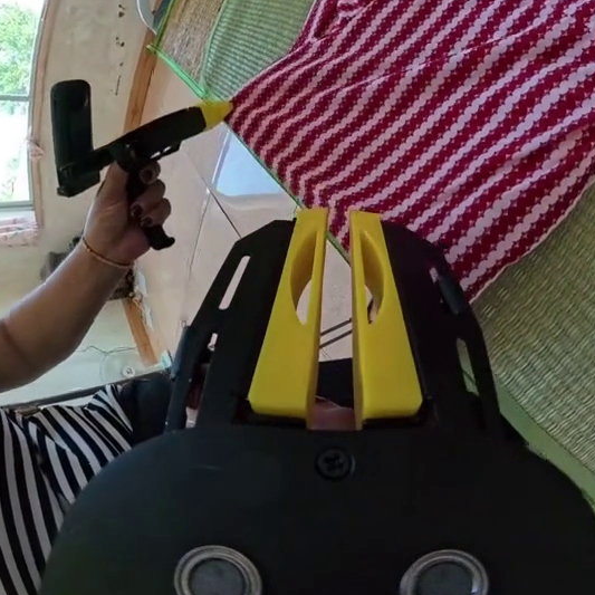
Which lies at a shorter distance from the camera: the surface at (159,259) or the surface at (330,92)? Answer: I'd say the surface at (330,92).
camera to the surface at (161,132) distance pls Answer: Maybe 9.3 inches.
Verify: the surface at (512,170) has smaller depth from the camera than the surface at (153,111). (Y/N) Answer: Y
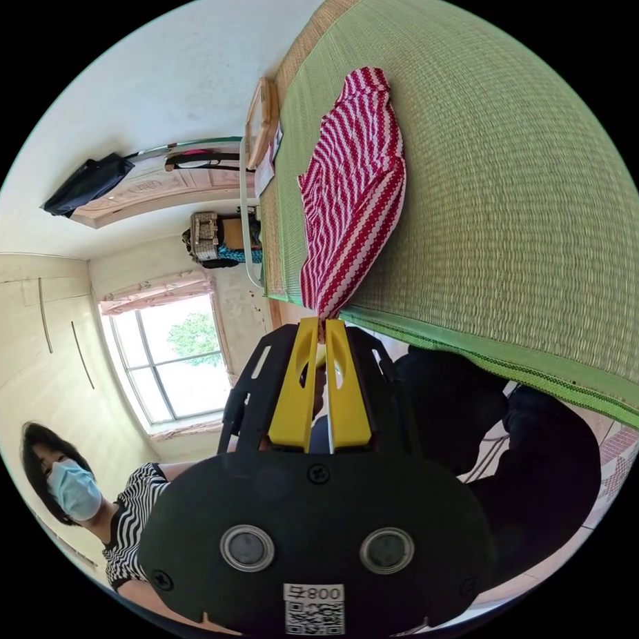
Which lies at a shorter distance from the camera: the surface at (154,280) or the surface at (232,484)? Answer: I'd say the surface at (232,484).
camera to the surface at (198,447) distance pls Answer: Maybe 111.1 inches.
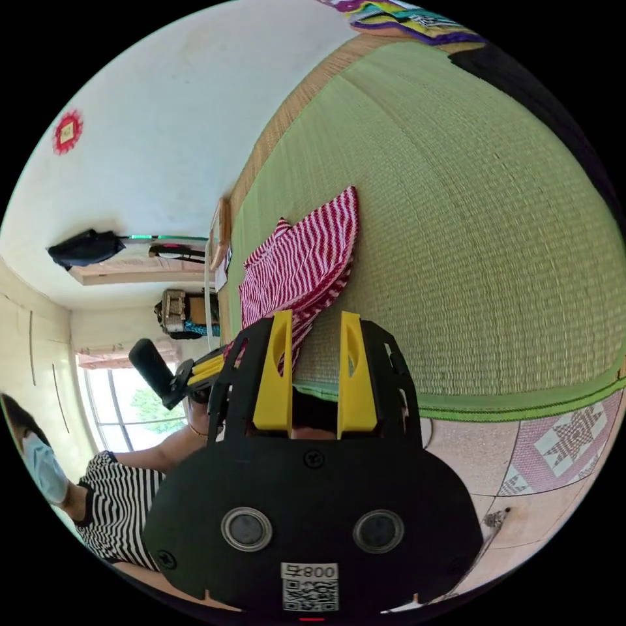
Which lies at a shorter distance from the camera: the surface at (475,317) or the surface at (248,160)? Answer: I'd say the surface at (475,317).
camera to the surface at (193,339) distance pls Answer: Maybe 97.2 inches.
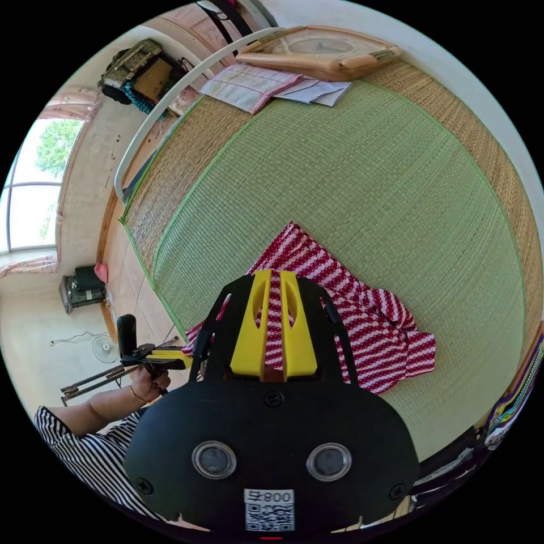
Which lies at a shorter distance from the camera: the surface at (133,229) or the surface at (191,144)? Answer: I'd say the surface at (191,144).
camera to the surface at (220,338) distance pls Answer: Maybe 2.7 inches.
